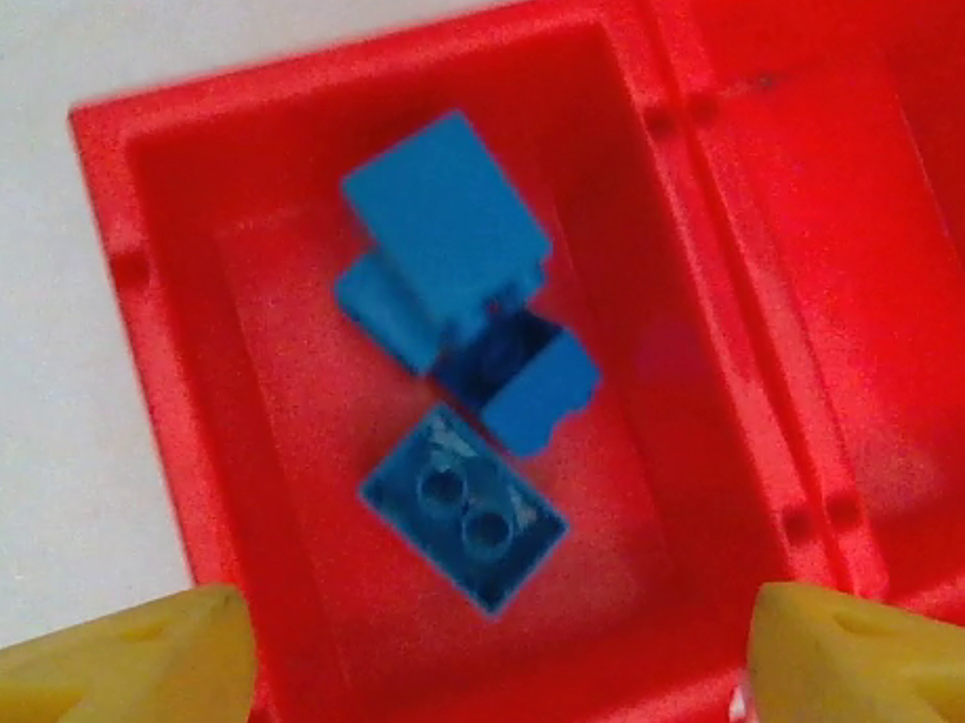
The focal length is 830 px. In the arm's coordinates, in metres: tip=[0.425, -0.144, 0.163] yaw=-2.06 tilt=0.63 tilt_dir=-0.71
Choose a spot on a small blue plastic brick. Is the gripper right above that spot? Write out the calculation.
Small blue plastic brick: at (446, 490)
Where the gripper would land: (429, 533)
Gap right in the image ≈ 0.005 m
Gap up in the image ≈ 0.010 m
Image right, in the arm's axes = (cos(yaw), sin(yaw)) = (cos(-2.06), sin(-2.06)) = (-0.470, -0.883)
Image up, in the arm's axes = (-sin(yaw), cos(yaw)) = (0.883, -0.470)
Move = gap right * image right + gap up * image up = 0.005 * (-0.470, -0.883) + 0.010 * (0.883, -0.470) = (0.006, -0.009) m
Target = tip + move = (0.425, -0.144) + (0.006, -0.009) = (0.431, -0.153) m
Length of the move = sqrt(0.006^2 + (-0.009)^2) = 0.011 m
Lined up (within 0.02 m)? 0.011 < 0.02, so yes
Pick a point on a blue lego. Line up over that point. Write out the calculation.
Blue lego: at (459, 257)
Where the gripper would land: (429, 533)
Gap right in the image ≈ 0.003 m
Gap up in the image ≈ 0.062 m
Image right, in the arm's axes = (cos(yaw), sin(yaw)) = (cos(-2.06), sin(-2.06)) = (-0.470, -0.883)
Image up, in the arm's axes = (-sin(yaw), cos(yaw)) = (0.883, -0.470)
Move = gap right * image right + gap up * image up = 0.003 * (-0.470, -0.883) + 0.062 * (0.883, -0.470) = (0.053, -0.032) m
Target = tip + move = (0.425, -0.144) + (0.053, -0.032) = (0.478, -0.176) m
Length of the move = sqrt(0.053^2 + (-0.032)^2) = 0.062 m
Lined up already (within 0.02 m)? 0.062 >= 0.02, so no
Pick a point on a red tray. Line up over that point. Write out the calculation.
Red tray: at (837, 169)
Where the gripper would land: (429, 533)
Gap right in the image ≈ 0.129 m
Gap up in the image ≈ 0.106 m
Image right, in the arm's axes = (cos(yaw), sin(yaw)) = (cos(-2.06), sin(-2.06)) = (-0.470, -0.883)
Image up, in the arm's axes = (-sin(yaw), cos(yaw)) = (0.883, -0.470)
Move = gap right * image right + gap up * image up = 0.129 * (-0.470, -0.883) + 0.106 * (0.883, -0.470) = (0.033, -0.164) m
Target = tip + move = (0.425, -0.144) + (0.033, -0.164) = (0.458, -0.308) m
Length of the move = sqrt(0.033^2 + (-0.164)^2) = 0.167 m
Lined up already (within 0.02 m)? 0.167 >= 0.02, so no
